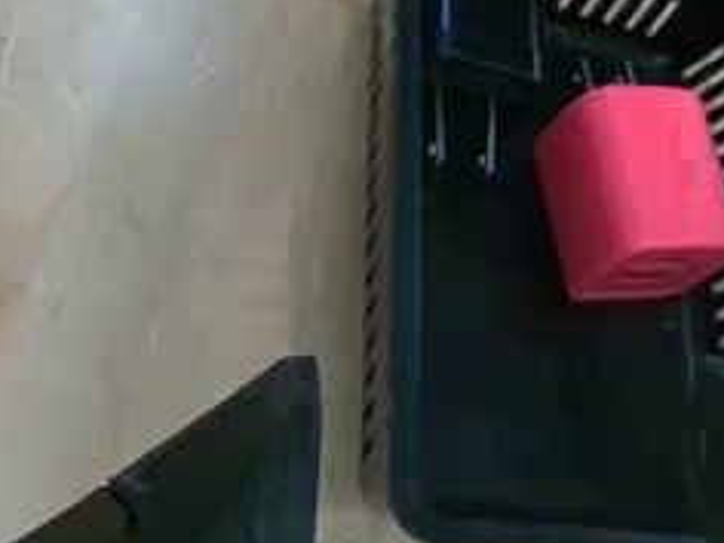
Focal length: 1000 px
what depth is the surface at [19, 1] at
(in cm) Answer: 20.9 centimeters
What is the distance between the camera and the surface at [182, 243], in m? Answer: 0.201 meters
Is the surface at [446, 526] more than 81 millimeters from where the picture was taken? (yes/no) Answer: yes
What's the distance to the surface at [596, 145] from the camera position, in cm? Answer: 21.2 centimeters
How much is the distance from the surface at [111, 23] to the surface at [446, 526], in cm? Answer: 13.2 centimeters
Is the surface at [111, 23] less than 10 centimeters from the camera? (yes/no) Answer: no
